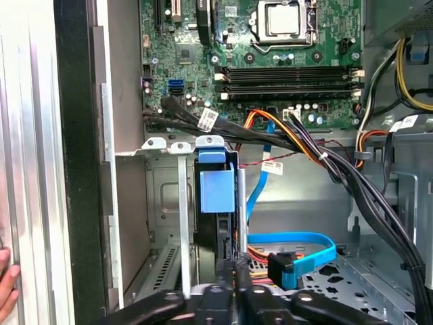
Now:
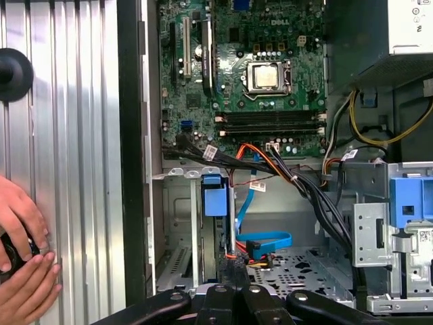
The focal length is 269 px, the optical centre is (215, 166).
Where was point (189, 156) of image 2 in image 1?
[178, 125]
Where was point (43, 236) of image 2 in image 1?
out of view
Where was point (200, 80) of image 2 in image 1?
[194, 24]
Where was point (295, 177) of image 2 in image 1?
[325, 154]
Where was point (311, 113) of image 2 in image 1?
[343, 70]
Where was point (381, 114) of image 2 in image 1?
[432, 74]
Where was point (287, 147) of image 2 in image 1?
[310, 116]
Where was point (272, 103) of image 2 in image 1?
[290, 56]
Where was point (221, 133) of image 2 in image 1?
[223, 96]
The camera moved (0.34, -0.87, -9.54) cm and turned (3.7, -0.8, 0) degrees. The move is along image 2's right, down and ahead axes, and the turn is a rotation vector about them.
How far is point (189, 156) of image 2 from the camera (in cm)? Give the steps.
Same point in image 1: (178, 125)
Lens distortion: small
With the camera's turn undone = (178, 125) rotated by (-3.7, 0.8, 0) degrees = (182, 143)
Shift in y = 143 - 156 = -13 px
Pixels from centre = 143 - 166 = -23 px
Depth = (focal length * move down - pixels from centre * move ahead) / shift = (269 * (-0.87) - (-23) * (-9.54)) / (-13) = (-234.03 - 219.42) / (-13) = -453.45 / (-13) = 34.9 cm
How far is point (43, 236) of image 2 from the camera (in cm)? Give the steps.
Same point in image 1: out of view, so can't triangulate
Depth ~ 40.4 cm
